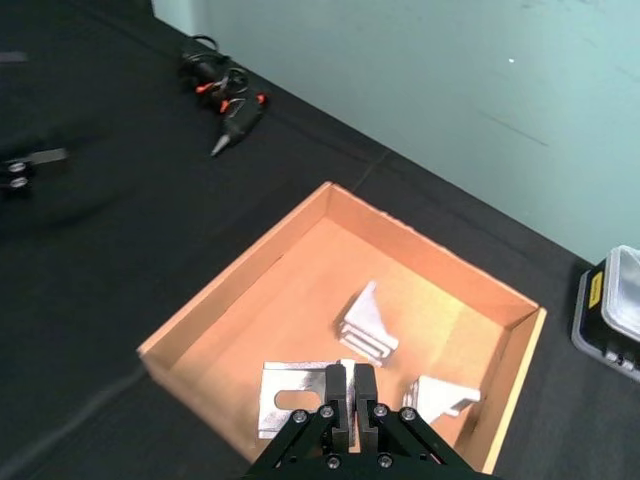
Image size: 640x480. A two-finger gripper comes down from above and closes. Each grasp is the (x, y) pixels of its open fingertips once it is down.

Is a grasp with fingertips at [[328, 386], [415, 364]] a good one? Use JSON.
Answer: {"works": false, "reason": "blocked"}

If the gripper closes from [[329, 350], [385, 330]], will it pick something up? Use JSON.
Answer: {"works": true}

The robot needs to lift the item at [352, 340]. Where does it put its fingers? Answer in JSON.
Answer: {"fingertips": [[314, 351], [395, 326]]}

